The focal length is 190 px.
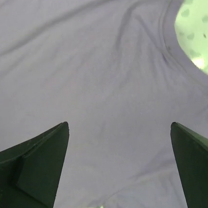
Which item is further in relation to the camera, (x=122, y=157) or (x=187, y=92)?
(x=122, y=157)

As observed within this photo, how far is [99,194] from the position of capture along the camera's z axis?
352 mm

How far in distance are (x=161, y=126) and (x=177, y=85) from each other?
72 mm

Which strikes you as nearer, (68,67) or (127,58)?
(127,58)

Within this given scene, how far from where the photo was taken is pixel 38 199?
0.322 feet

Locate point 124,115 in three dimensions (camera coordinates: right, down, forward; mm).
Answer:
(35, 20, 326)

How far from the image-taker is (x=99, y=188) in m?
0.35

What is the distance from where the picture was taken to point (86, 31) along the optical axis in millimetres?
331

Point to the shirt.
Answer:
[84, 72]

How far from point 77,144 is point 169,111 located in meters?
0.18

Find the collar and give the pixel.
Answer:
(175, 39)

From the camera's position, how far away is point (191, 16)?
0.28m

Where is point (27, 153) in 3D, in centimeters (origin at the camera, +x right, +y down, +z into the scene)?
(-3.4, 2.2, 8.9)

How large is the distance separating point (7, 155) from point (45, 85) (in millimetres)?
288

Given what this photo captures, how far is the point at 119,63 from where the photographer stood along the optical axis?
0.32 m

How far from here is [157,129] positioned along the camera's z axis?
0.31 meters

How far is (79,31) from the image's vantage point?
0.33 meters

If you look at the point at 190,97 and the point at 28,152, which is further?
the point at 190,97

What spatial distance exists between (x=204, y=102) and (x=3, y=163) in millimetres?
293
